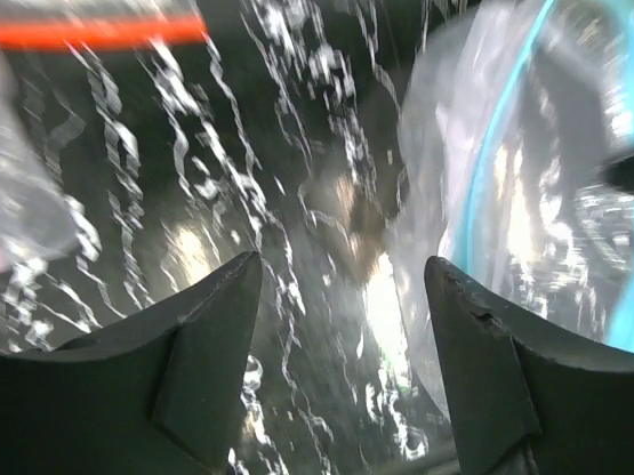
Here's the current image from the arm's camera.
(1) Does the red-orange strip at pixel x=120, y=34 lie left or right of the jaws?
Solution: Left.
(2) i need the depth for the red-orange strip at pixel x=120, y=34
Solution: 36.0 centimeters.
